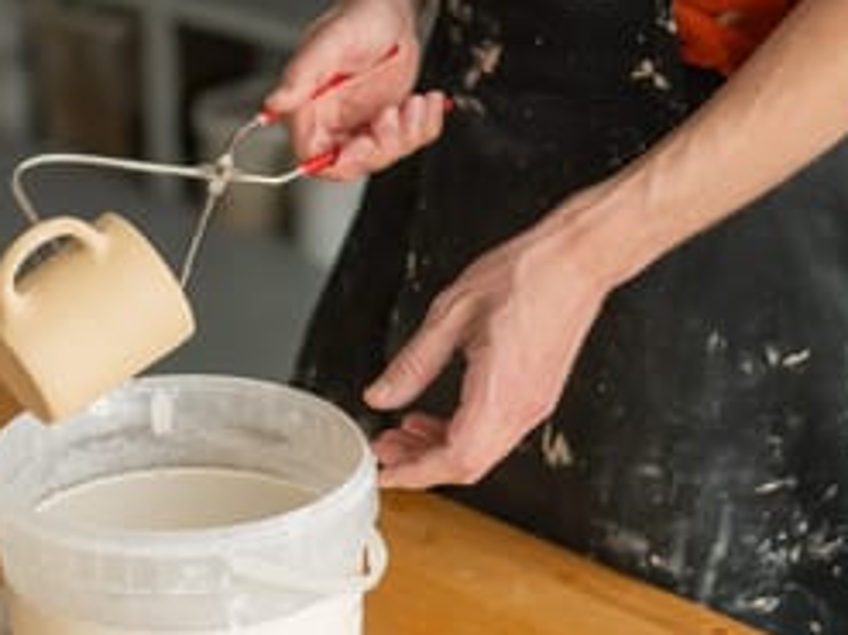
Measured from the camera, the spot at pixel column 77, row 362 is 5.8 feet away.
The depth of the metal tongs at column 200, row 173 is 6.2 feet.
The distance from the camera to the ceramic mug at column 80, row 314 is 5.8 feet.
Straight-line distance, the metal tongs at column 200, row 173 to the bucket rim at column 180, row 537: 0.9 feet.
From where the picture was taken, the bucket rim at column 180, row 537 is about 5.5 feet away.
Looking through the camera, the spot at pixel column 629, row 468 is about 6.7 feet away.
